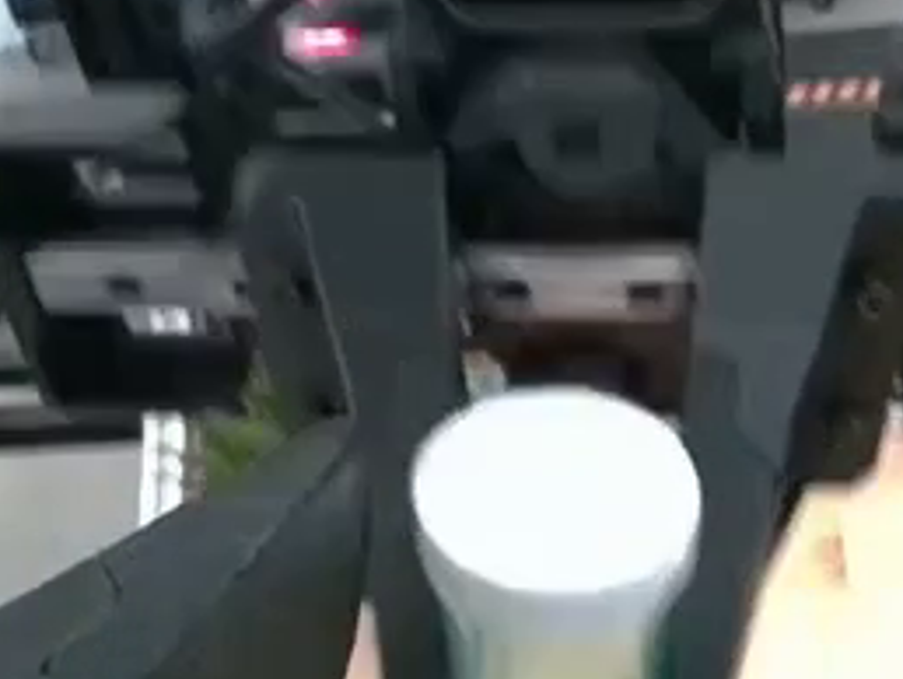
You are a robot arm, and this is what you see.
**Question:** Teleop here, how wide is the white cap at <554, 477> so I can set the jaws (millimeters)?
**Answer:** About 25 millimeters.

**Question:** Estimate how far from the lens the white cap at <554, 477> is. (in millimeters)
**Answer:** It's roughly 103 millimeters from the lens.

